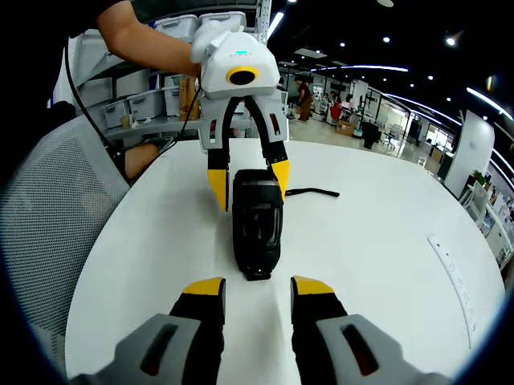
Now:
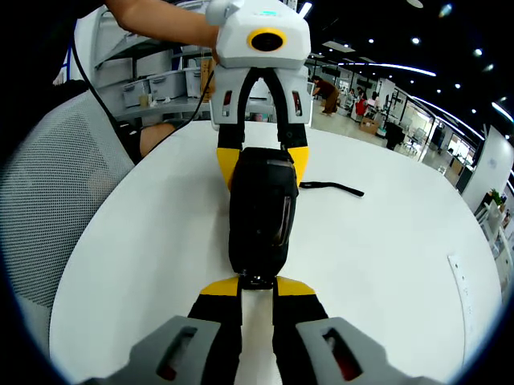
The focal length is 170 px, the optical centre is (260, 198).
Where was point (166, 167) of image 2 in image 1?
[159, 187]
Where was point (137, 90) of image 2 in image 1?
[118, 110]
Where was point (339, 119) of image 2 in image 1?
[315, 125]
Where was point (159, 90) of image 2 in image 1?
[139, 110]
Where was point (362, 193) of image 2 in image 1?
[338, 194]
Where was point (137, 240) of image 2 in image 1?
[144, 254]
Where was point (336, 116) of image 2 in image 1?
[312, 122]
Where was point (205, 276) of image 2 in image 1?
[211, 277]
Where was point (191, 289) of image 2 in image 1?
hidden
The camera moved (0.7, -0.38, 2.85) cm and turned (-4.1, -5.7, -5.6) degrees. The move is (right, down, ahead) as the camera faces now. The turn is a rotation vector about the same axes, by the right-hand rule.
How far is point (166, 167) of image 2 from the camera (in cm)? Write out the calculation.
Same point in image 1: (159, 187)
Lens distortion: too large to triangulate
Depth by eye ≈ 24.4 cm
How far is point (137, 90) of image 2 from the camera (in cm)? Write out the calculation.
Same point in image 1: (118, 110)
Lens distortion: too large to triangulate
Depth by eye ≈ 87.1 cm
